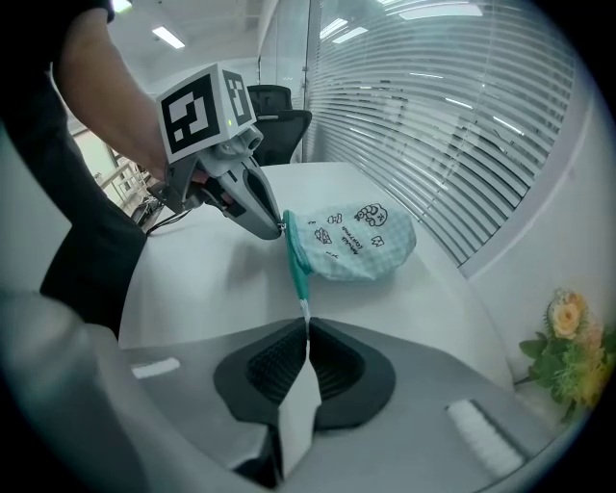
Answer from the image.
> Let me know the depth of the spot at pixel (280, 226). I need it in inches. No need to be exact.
Approx. 8 inches
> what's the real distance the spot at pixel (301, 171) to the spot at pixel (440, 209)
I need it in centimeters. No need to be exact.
Approx. 39 centimeters
